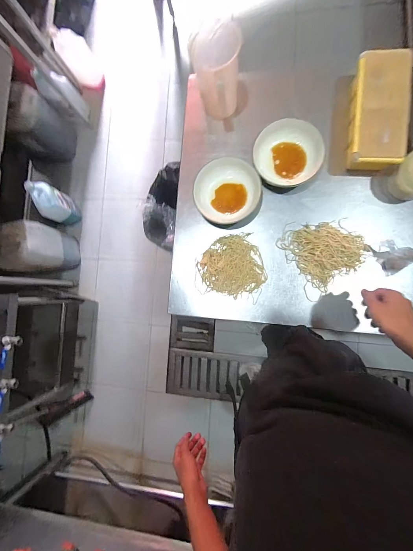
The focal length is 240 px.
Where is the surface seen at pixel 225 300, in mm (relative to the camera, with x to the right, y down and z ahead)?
(52, 68, 654)

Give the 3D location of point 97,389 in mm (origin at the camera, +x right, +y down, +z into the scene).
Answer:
(-669, 698, 1482)

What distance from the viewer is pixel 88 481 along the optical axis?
133.6cm

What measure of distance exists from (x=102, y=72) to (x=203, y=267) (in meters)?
1.820

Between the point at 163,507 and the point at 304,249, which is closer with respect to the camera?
the point at 304,249

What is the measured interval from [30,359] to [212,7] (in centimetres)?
252.6

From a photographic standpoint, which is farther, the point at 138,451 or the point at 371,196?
the point at 138,451

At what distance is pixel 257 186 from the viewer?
61.6cm

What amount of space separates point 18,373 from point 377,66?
2.086m

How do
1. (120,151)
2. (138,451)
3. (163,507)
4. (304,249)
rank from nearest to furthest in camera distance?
(304,249) < (163,507) < (138,451) < (120,151)

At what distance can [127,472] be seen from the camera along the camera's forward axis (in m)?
1.338

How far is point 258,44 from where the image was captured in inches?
60.19

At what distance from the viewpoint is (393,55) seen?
0.526m

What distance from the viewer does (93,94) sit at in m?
1.649

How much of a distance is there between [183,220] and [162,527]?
1.483 meters

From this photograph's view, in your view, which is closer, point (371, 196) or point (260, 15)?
point (371, 196)

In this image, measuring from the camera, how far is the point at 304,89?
26.78 inches

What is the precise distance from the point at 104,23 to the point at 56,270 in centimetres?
174.3

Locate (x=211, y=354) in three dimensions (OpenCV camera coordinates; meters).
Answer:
(0.027, 0.480, 1.463)

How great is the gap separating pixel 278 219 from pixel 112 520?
1.679m

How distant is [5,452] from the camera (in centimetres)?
130.8

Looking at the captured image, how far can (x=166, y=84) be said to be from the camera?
5.151ft

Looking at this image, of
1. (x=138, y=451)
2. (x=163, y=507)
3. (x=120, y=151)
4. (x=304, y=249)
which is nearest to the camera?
(x=304, y=249)
